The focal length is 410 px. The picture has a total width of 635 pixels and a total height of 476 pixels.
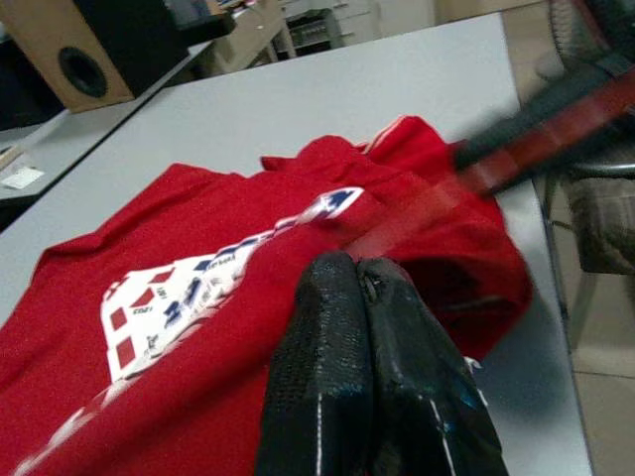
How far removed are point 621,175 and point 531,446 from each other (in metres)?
0.740

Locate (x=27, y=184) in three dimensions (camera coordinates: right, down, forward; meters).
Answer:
(-0.515, -0.097, 0.714)

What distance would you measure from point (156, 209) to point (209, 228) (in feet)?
0.412

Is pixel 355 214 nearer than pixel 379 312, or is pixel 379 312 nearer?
pixel 379 312

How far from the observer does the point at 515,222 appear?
12.21 inches

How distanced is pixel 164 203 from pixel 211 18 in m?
0.800

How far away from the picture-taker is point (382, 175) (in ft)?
1.124

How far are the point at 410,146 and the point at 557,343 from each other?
241 mm

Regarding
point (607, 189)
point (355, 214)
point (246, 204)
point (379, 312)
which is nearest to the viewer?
point (379, 312)

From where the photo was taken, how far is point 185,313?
297mm

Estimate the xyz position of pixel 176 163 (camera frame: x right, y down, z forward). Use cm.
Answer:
(-19.3, -10.3, 54.6)

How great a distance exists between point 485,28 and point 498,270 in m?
0.521

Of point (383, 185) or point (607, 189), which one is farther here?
point (607, 189)

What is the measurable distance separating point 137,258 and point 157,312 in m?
0.103

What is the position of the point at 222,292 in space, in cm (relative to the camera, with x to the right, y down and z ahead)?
(-7.1, 3.9, 29.9)

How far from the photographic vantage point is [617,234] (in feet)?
2.238

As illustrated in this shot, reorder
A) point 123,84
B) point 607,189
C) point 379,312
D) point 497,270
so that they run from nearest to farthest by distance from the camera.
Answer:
point 379,312 < point 497,270 < point 607,189 < point 123,84

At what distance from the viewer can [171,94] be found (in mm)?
847

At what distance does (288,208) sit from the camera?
0.347 m

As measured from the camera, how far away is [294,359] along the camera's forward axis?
6.1cm

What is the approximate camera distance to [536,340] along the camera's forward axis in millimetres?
240

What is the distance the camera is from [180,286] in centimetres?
32.1
